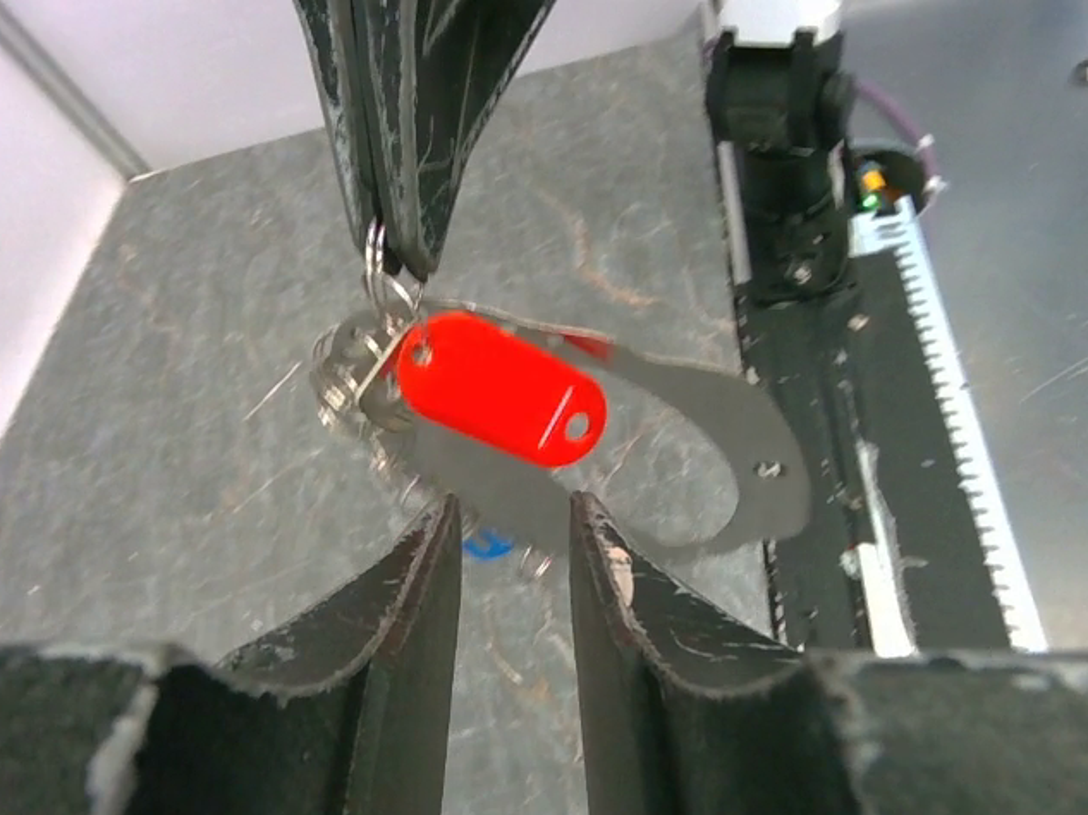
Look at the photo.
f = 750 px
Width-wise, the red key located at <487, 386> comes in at 2.1 centimeters.
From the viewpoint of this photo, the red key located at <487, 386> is 14.7 centimeters away.
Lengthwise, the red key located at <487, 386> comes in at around 4.5 centimeters.
